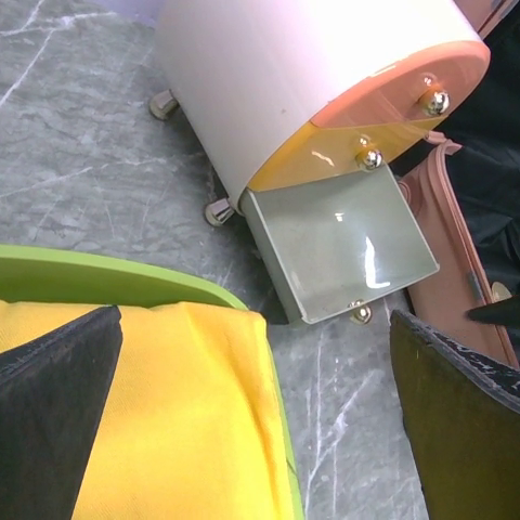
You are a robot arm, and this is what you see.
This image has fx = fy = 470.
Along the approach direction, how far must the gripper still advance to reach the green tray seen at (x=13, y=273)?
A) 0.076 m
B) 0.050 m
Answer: A
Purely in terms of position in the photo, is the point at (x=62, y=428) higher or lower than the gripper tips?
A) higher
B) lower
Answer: B
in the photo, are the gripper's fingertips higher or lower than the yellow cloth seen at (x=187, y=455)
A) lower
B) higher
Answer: B
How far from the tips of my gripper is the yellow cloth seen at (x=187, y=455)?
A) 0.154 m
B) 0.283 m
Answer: A
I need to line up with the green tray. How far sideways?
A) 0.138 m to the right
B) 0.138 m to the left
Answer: B
